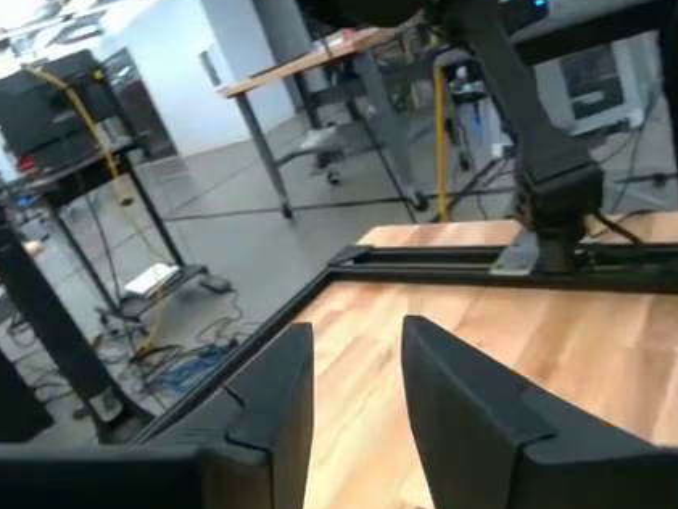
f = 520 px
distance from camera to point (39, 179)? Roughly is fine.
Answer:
8 feet
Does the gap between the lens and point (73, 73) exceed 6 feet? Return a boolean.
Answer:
true
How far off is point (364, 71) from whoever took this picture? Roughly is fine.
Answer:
9 feet
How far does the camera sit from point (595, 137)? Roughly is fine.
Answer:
6 feet
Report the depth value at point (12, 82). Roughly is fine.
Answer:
8 feet
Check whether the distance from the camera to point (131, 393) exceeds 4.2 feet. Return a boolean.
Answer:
true
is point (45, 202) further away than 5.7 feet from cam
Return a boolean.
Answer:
true
